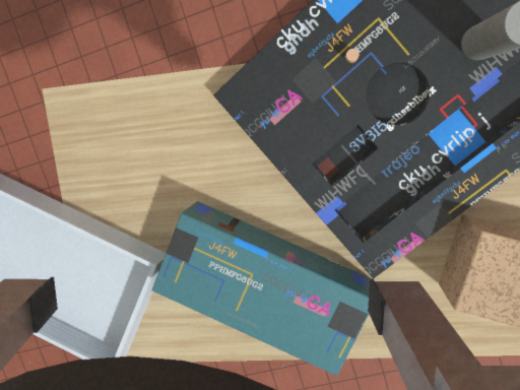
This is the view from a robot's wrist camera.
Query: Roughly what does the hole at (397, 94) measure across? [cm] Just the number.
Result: 4
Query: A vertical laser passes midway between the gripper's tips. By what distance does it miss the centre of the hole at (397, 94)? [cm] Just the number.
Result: 10
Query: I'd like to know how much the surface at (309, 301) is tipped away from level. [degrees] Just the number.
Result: 0
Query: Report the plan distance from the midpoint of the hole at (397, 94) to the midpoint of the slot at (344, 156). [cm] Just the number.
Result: 5
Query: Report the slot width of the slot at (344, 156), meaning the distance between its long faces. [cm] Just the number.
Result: 2
